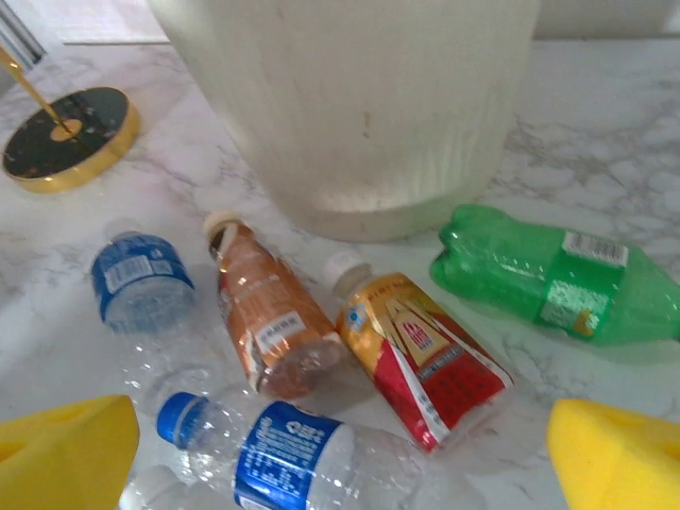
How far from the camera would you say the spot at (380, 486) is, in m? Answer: 0.185 meters
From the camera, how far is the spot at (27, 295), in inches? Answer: 14.6 inches
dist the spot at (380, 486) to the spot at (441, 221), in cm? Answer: 19.6 centimeters
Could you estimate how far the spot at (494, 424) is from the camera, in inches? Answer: 9.6 inches
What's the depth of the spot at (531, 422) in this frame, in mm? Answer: 240 millimeters
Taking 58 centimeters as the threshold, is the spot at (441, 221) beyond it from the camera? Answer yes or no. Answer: No
